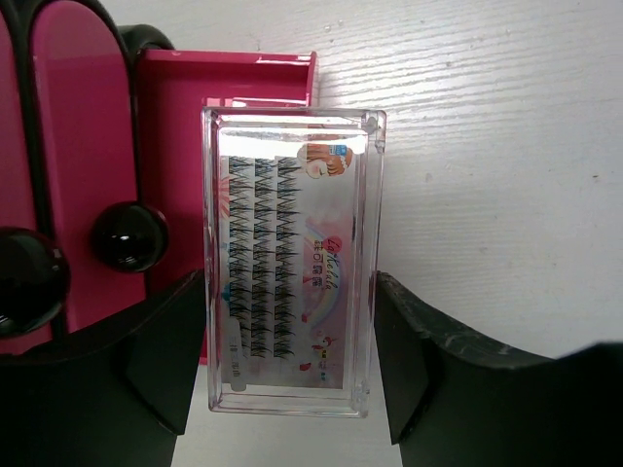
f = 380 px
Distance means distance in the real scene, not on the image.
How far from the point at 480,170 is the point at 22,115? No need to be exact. 21 centimeters
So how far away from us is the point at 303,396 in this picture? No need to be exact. 15 centimeters
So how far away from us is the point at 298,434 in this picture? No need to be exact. 27 centimeters
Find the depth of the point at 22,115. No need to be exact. 12 centimeters
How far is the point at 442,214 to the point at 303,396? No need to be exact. 14 centimeters
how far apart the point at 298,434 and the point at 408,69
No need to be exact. 25 centimeters
